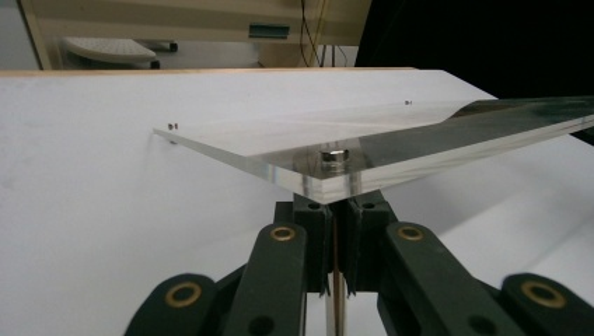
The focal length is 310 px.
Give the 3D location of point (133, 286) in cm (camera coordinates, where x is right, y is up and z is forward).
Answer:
(-8.6, -6.2, 15.9)

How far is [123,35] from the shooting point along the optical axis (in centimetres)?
114.6

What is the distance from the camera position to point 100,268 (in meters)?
0.163

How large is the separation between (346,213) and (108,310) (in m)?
0.135

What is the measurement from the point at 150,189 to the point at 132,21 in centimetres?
119.1

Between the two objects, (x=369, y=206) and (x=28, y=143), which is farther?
(x=28, y=143)

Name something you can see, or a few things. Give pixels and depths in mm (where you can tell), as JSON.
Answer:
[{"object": "thin metal post", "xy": [335, 279], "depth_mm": 86}, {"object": "round metal cap", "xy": [334, 156]}]

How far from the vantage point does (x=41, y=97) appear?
10.86 inches

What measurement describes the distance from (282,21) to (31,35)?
37.33 inches

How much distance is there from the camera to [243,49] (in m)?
2.150

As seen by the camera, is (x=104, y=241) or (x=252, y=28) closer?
(x=104, y=241)

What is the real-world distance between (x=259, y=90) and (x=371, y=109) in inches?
5.47

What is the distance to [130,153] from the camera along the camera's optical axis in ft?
0.787

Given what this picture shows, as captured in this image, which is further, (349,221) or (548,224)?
(548,224)

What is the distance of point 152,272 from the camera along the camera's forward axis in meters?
0.166

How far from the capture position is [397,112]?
34.4 centimetres

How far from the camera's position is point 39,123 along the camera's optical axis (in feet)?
0.809

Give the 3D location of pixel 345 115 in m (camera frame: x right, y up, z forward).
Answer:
(0.052, 0.057, 0.329)
